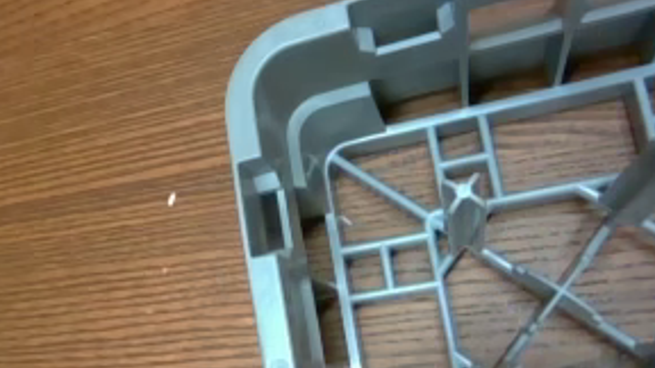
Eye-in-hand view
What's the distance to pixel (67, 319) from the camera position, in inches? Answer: 12.7 in
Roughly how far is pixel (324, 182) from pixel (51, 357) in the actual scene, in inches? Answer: 5.9 in
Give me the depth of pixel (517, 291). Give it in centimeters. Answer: 29.3 cm
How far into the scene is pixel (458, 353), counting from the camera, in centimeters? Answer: 28.5 cm
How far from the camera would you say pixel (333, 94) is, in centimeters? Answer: 25.8 cm
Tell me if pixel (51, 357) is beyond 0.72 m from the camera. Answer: nope
